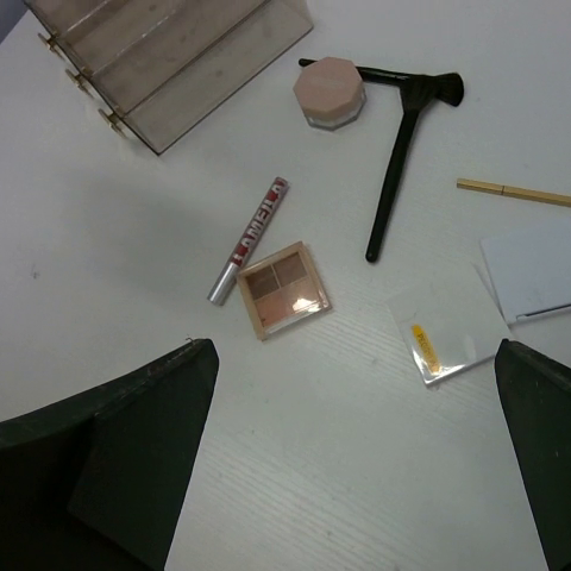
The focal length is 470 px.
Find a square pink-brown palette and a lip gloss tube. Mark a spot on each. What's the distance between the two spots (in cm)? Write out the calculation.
Square pink-brown palette: pixel (283, 289), depth ≈ 40.7 cm
Lip gloss tube: pixel (251, 238), depth ≈ 42.6 cm
Difference in the image plane ≈ 5.6 cm
Depth difference = 42.6 - 40.7 = 1.9 cm
Straight-line distance = √(difference in the image plane² + depth difference²) = √(5.6² + 1.9²) = 5.9 cm
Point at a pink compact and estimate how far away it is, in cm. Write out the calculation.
Location: (327, 94)
Opposite edges: (317, 60), (344, 124)
Size in pixels = √((344 - 317)² + (124 - 60)²) = 69 px
Real size ≈ 6.9 cm
Distance = focal length · real size / size in pixels = 470 · 6.9 / 69 = 47.0 cm
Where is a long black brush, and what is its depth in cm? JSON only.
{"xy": [395, 179], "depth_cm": 41.5}
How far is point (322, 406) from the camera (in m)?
0.372
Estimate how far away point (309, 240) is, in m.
0.424
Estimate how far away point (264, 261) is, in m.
0.419
